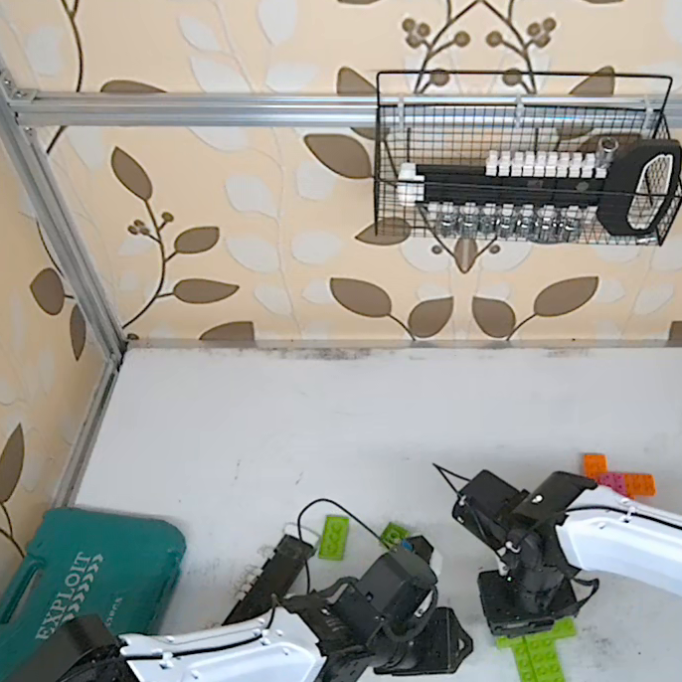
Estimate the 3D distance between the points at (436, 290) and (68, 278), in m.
0.572
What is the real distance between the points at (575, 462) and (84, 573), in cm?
67.5
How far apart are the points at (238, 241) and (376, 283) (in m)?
0.222
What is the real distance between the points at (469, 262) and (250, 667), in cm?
75.9
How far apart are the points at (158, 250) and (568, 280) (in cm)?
64.0
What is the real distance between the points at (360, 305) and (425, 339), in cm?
12.9
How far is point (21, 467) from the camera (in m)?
1.012
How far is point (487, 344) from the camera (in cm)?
125.4
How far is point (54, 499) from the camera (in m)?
1.097
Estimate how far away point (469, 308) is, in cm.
121.4
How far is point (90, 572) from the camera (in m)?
0.913
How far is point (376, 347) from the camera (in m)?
1.225
